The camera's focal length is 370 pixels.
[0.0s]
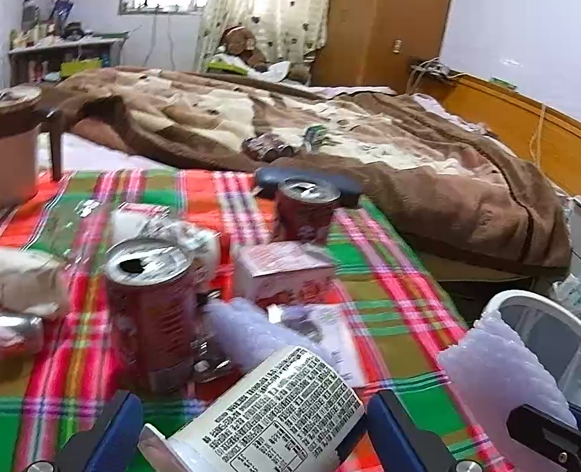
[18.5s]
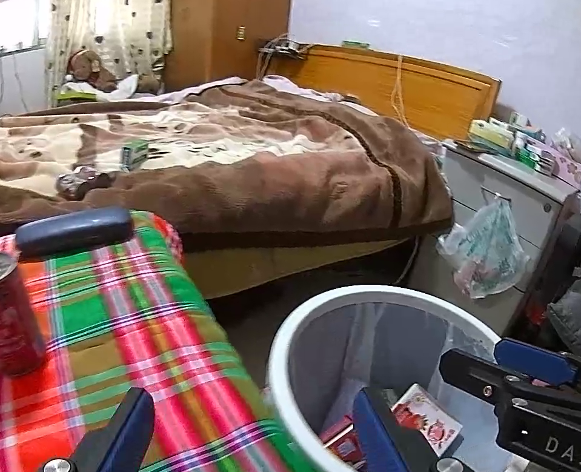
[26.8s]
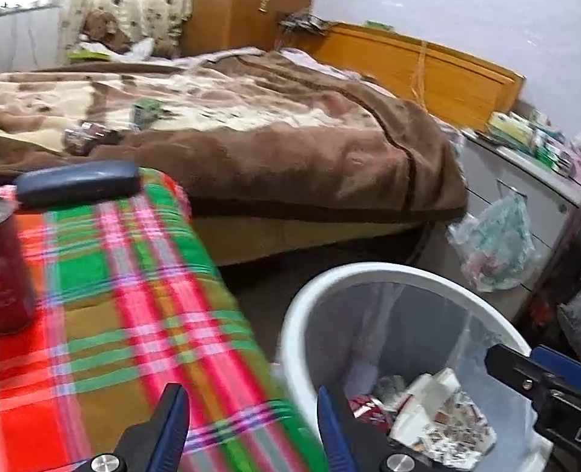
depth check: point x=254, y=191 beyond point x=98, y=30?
No.

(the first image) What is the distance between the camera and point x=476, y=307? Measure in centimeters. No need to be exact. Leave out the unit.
116

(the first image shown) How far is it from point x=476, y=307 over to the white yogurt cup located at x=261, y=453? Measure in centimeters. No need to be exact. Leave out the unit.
127

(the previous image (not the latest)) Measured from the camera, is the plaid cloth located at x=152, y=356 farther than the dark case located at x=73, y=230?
No.

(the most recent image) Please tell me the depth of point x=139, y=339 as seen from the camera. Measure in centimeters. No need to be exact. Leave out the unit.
22

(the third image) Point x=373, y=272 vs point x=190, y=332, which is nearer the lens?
point x=190, y=332

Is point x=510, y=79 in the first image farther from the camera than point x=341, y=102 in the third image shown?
Yes.

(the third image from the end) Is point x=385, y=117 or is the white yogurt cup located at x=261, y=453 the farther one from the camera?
point x=385, y=117

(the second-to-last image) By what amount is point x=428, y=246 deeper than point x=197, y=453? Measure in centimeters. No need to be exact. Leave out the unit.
93

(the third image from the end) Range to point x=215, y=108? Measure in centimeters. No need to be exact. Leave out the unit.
111

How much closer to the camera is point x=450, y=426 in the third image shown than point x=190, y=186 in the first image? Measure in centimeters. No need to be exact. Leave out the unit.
19

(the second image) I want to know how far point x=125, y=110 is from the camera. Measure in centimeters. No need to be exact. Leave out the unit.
160

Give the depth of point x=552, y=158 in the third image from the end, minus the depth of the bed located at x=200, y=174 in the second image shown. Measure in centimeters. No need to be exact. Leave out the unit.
56

